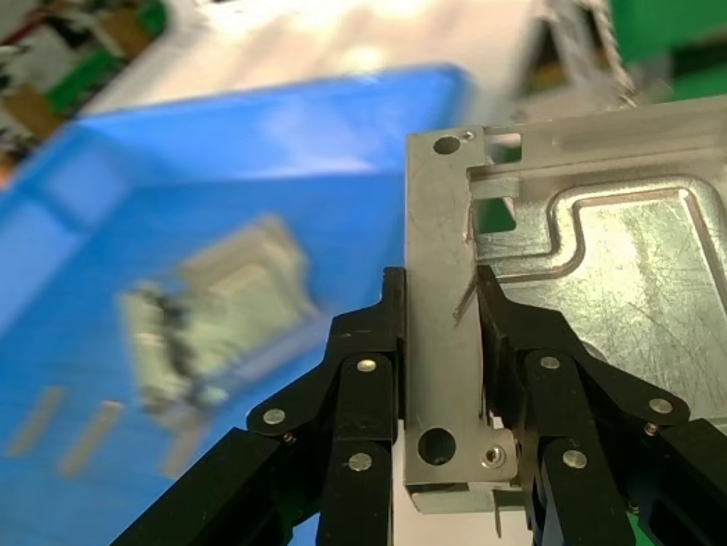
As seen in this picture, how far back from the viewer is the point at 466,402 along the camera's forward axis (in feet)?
0.468

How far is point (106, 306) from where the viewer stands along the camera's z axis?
1.386ft

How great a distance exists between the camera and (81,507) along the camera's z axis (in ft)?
1.026

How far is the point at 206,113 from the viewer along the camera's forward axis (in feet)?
1.452

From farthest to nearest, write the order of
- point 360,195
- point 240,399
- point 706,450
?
point 360,195 > point 240,399 > point 706,450

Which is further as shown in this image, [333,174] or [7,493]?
[333,174]

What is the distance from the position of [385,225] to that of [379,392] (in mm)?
263

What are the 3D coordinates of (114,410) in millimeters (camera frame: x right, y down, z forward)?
(-141, 78, 351)

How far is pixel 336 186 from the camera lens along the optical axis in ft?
1.392

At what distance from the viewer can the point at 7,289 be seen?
44.5cm

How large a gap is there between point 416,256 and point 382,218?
21.4 cm

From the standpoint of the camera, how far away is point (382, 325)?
0.137 meters

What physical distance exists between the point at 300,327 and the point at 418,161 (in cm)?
17.2

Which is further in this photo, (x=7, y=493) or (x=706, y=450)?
(x=7, y=493)

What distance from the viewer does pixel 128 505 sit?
30.3 cm

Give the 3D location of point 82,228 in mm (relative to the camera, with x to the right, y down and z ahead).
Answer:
(-222, -35, 491)

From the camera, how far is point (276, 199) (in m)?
0.440

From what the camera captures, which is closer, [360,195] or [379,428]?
[379,428]

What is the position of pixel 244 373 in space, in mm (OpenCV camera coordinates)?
(-62, 53, 324)

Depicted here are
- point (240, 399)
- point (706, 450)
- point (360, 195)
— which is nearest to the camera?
point (706, 450)

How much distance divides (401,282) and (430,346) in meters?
0.019

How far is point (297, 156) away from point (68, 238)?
19.5 centimetres

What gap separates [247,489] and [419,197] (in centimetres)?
10.5
